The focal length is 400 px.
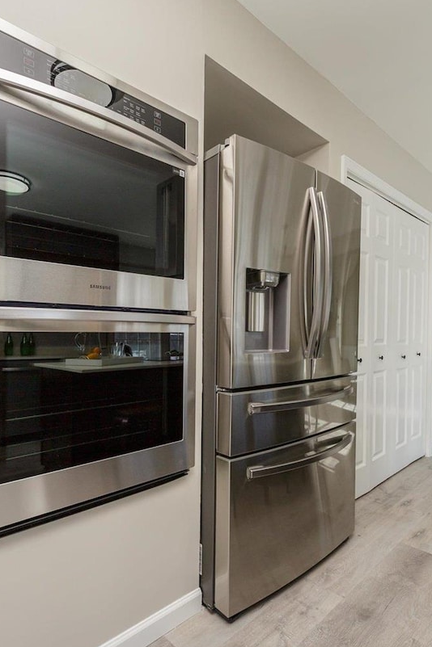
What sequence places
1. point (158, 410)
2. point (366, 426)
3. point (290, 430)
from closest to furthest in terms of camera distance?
point (158, 410), point (290, 430), point (366, 426)

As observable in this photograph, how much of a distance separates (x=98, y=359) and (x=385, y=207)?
2.65 metres

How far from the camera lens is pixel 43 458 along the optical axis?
1.11m

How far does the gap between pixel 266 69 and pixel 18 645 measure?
2433 millimetres

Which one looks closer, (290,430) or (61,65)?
(61,65)

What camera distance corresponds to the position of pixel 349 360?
6.88ft

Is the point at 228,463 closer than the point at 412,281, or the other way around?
the point at 228,463

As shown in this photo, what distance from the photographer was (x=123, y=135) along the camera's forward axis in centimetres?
127

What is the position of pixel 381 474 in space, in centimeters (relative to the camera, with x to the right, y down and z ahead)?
(127, 116, 307)

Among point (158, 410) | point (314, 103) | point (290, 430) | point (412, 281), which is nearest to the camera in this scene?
point (158, 410)

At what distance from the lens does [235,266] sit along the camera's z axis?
5.01ft

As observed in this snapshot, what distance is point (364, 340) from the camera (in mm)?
2827

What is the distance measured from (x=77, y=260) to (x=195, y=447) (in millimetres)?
852

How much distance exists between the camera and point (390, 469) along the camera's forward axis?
10.5ft

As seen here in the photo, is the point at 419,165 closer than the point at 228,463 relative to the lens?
No

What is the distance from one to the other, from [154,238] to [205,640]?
4.90 ft

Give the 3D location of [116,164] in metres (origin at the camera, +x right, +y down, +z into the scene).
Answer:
(-0.32, -0.51, 1.27)

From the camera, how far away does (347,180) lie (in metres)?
2.58

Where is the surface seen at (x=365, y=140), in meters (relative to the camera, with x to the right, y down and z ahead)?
(1.00, -1.24, 2.74)

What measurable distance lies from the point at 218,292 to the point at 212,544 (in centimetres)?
102

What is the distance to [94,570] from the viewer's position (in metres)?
1.26

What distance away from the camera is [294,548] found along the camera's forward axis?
1.77 meters

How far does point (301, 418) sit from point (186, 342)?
2.17ft
